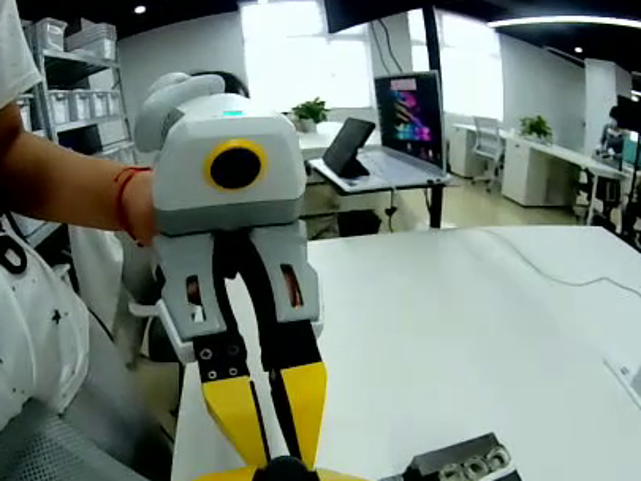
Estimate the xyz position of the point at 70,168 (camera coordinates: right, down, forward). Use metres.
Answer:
(-0.222, -0.079, 0.242)

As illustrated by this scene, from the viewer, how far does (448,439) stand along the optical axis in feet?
0.874

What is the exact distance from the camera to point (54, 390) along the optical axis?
0.564 ft

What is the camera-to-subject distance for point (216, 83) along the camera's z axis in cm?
16.4

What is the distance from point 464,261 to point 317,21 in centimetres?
431.4

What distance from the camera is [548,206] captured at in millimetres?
3185

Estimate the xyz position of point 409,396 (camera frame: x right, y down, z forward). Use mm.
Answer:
(98, 159, 319)

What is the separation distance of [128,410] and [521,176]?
366.9 cm

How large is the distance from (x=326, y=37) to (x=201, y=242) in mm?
4561

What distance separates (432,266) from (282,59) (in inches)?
163.32

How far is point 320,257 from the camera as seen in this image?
24.49 inches

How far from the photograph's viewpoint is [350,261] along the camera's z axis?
0.600 m

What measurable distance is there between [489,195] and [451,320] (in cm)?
354.1

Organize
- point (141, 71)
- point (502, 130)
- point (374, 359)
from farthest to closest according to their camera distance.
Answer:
point (502, 130) → point (141, 71) → point (374, 359)

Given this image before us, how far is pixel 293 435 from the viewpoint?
0.396 feet

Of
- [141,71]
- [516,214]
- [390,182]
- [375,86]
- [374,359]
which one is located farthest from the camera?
[141,71]

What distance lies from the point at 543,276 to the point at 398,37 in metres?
4.319

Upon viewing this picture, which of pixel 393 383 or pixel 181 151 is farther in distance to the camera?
pixel 393 383

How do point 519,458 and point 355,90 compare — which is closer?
point 519,458

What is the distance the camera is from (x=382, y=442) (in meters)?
0.269

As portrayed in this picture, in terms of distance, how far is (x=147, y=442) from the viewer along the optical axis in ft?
0.931

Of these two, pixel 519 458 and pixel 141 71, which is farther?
pixel 141 71

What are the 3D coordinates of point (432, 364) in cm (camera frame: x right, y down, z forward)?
(13.6, 13.9, 36.1)
